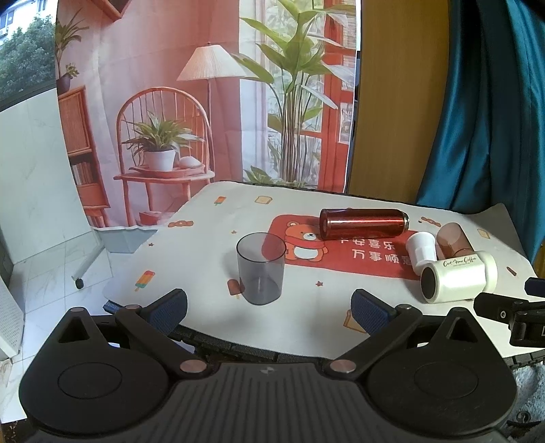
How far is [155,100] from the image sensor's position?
0.799 m

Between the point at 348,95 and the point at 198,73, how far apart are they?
20.88 inches

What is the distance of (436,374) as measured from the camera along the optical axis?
4.8 centimetres

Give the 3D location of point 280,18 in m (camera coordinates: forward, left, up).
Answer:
(0.618, -0.035, 0.691)

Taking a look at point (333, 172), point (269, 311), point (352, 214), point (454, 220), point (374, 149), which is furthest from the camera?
point (333, 172)

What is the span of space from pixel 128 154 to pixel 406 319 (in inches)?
44.50

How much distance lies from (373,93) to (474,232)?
53.5 cm

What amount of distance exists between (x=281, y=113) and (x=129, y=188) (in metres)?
0.743

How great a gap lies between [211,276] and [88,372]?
0.380 meters

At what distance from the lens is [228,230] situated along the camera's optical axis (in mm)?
548

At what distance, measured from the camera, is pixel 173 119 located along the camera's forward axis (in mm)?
841

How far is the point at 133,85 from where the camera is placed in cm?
76.3

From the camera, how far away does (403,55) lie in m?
0.543

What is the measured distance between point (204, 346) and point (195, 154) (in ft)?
2.566

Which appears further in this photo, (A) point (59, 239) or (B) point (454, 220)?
(A) point (59, 239)

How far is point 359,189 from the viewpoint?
89.5cm

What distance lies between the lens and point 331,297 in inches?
15.17

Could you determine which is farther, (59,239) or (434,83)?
(59,239)

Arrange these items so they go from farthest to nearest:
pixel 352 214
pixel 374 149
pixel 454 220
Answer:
pixel 374 149 > pixel 454 220 > pixel 352 214

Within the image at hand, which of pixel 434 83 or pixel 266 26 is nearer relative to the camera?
pixel 434 83

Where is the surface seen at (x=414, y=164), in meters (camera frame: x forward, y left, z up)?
(0.677, -0.444, 0.199)

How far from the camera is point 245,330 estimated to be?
13.03 inches

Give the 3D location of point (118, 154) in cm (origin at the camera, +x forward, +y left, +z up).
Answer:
(93.2, 66.4, 32.8)
